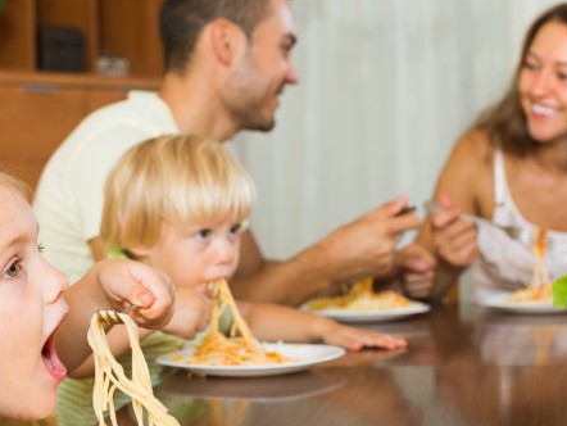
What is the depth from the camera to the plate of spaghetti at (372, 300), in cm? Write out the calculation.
Edge pixels: (302, 306), (429, 306)
True size across the line of sight ≈ 27.2 cm
Size in pixels = 429 − 302 = 127 px
Focal length ≈ 1220 px
Depth = focal length × true size ÷ size in pixels = 1220 × 27.2 ÷ 127 = 261.3 cm
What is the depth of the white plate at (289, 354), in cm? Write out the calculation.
Edge pixels: (159, 365), (345, 351)
True size across the line of sight ≈ 28.6 cm
Size in pixels = √((345 − 159)² + (365 − 351)²) = 187 px
Depth = focal length × true size ÷ size in pixels = 1220 × 28.6 ÷ 187 = 186.6 cm
